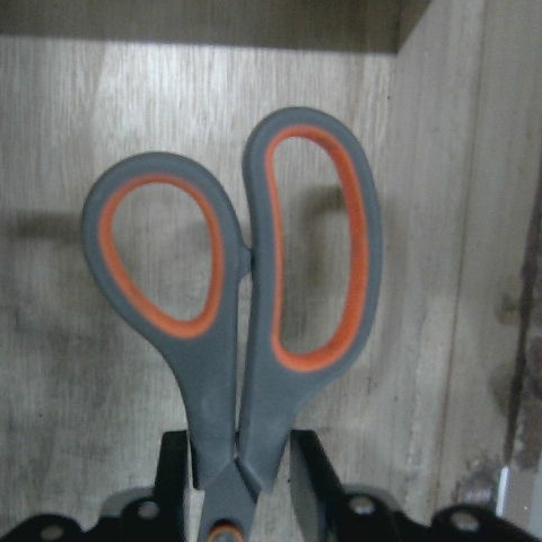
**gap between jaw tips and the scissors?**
2 centimeters

